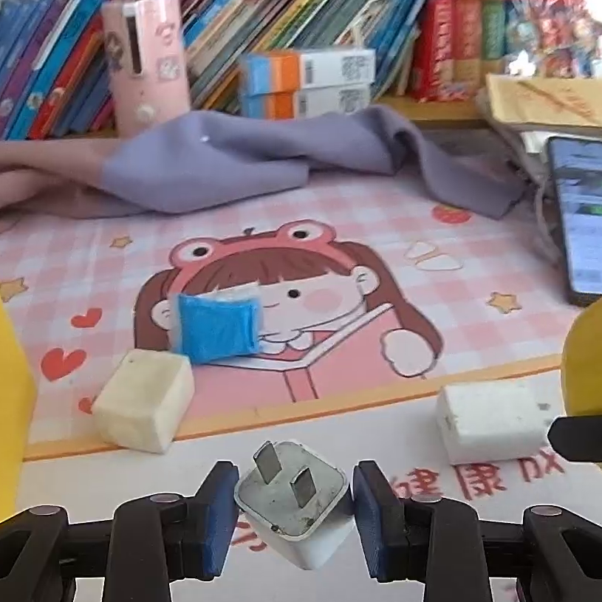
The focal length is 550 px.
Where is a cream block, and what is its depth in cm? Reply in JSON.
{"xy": [144, 398], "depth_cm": 28.8}
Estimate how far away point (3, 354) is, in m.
0.283
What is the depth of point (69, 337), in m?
0.372
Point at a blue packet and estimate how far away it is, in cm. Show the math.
Position in the image: (218, 324)
Opposite edges: (170, 332), (261, 319)
Size in the image = sqrt((261 - 170)^2 + (332 - 319)^2) = 92 px
Actual size ≈ 5.9 cm
Depth = focal length * actual size / size in the image = 550 * 5.9 / 92 = 35.3 cm
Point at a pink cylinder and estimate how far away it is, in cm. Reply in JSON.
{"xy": [144, 64], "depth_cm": 48.7}
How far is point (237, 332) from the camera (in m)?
0.339
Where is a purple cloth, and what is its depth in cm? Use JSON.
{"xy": [210, 164], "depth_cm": 48.6}
